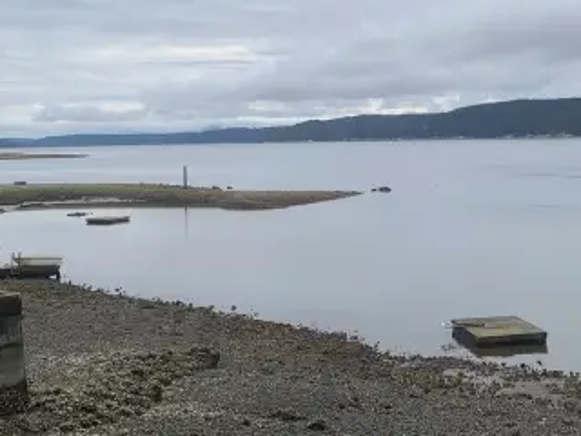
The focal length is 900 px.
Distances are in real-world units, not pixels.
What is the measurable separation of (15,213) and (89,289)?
45201 mm

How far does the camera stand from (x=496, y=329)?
26181 millimetres

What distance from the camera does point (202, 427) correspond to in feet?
45.9

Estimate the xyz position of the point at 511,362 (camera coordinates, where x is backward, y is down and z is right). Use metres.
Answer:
(-23.68, 3.85, 5.87)

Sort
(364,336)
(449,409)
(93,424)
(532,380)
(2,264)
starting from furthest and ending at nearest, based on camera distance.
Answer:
(2,264) → (364,336) → (532,380) → (449,409) → (93,424)

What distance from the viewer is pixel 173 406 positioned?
15942 millimetres

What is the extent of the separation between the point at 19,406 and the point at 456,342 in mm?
14576

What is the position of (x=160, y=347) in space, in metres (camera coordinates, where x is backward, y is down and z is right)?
(-22.31, 3.12, -3.09)

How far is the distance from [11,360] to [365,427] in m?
5.70

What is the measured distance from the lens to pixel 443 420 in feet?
51.0

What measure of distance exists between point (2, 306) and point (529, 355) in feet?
49.5

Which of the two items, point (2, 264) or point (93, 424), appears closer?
point (93, 424)

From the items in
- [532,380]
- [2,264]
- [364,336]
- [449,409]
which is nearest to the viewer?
[449,409]

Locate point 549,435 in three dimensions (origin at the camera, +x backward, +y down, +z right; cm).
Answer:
(-1463, 358, 426)

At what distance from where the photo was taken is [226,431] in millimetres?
13729

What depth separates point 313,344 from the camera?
2481 centimetres

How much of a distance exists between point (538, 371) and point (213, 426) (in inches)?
431

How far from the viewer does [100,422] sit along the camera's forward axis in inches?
563

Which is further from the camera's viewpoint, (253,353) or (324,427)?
(253,353)

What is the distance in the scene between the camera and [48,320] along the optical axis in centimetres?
2693

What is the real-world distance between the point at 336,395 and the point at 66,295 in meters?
18.2

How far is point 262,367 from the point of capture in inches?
802

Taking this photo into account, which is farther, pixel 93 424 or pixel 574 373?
pixel 574 373
